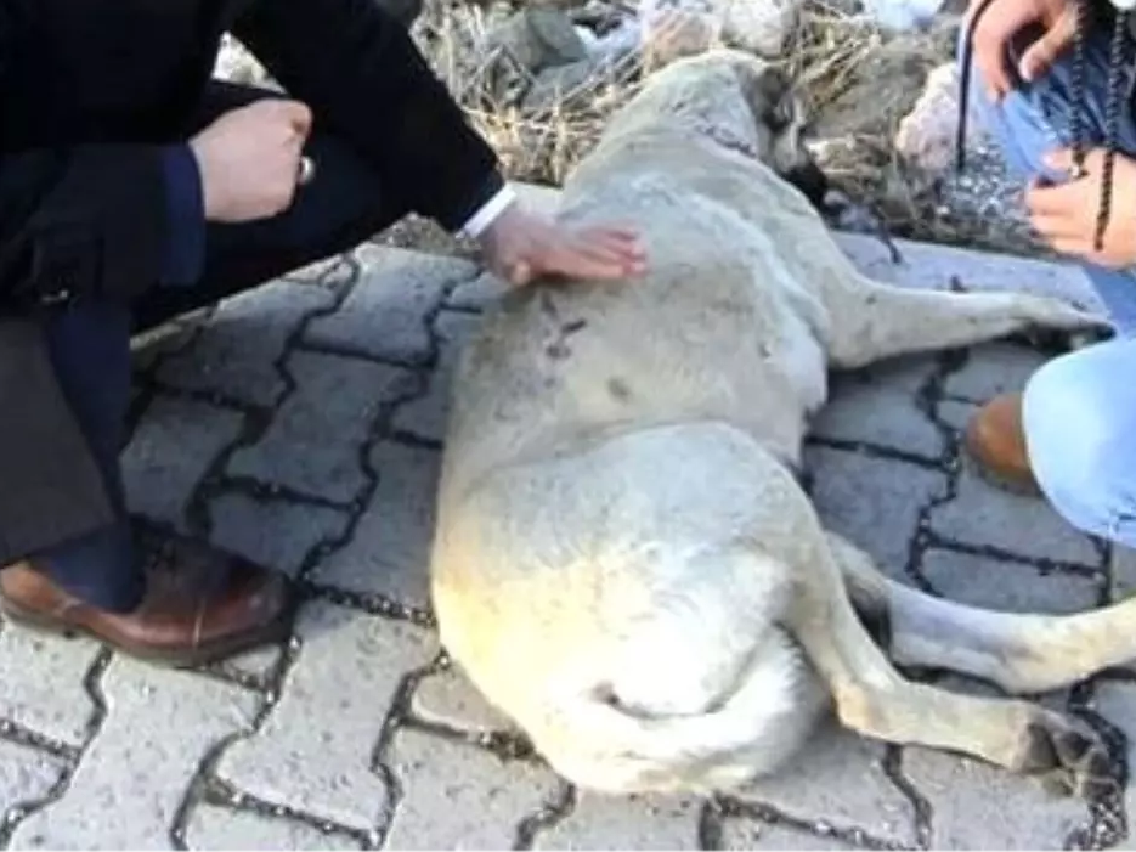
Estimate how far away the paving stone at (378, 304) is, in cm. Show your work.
Edges: (304, 341), (474, 268)
True span ≈ 36.3 cm
Span in the image = √((474 − 304)² + (341 − 268)²) = 185 px
Focal length ≈ 2080 px
Depth = focal length × true span ÷ span in the image = 2080 × 36.3 ÷ 185 = 408.1 cm
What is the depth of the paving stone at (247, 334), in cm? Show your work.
Edges: (156, 377), (338, 287)
True span ≈ 38.8 cm
Span in the image = √((338 − 156)² + (377 − 287)²) = 203 px
Depth = focal length × true span ÷ span in the image = 2080 × 38.8 ÷ 203 = 397.6 cm
